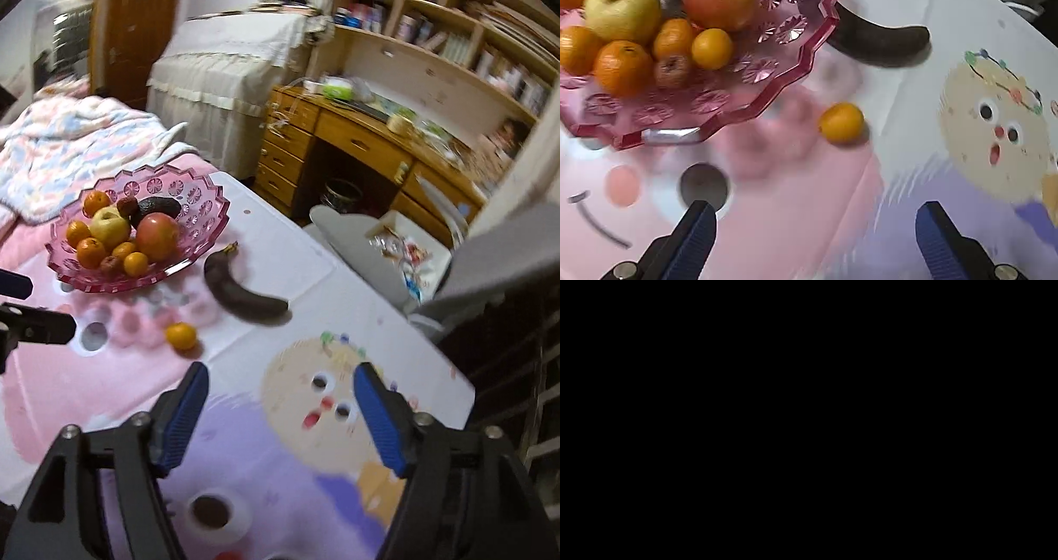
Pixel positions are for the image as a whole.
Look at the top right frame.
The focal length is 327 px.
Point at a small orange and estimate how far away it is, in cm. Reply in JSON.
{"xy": [841, 123], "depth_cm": 25.4}
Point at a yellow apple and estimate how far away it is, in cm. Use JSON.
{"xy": [621, 8], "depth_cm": 20.8}
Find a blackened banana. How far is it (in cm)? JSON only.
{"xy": [883, 39], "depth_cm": 28.4}
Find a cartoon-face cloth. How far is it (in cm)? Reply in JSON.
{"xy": [997, 134], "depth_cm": 31.3}
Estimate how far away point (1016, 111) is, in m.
0.33
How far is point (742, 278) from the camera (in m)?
0.23
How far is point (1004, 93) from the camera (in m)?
0.33
